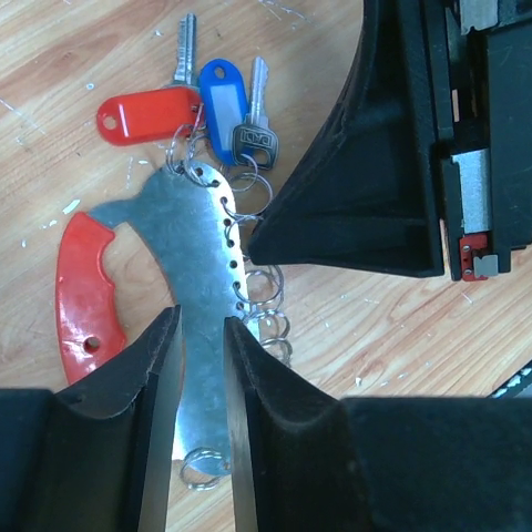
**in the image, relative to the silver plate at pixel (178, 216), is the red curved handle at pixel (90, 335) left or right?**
Left.

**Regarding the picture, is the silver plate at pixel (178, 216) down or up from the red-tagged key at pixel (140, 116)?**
Down.

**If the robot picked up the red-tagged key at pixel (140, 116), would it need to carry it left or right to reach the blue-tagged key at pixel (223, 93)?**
Right.

